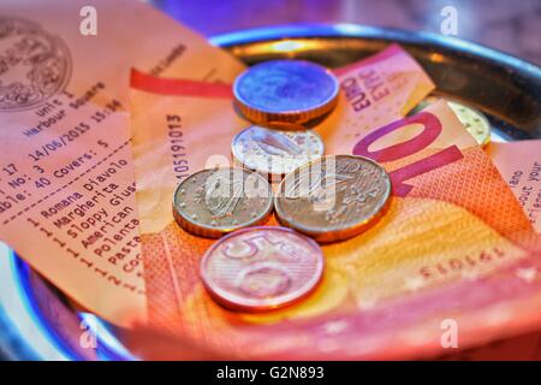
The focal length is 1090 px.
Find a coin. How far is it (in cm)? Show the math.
Location: (261, 268)
Edge pixels: (201, 276), (322, 261)
Size in the image = sqrt((322 - 201)^2 + (276 - 261)^2) = 122 px
Actual size ≈ 2.1 cm
Depth = focal length * actual size / size in the image = 1090 * 2.1 / 122 = 18.8 cm
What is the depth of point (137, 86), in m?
0.235
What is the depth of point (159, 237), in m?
0.197
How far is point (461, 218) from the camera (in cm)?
19.5
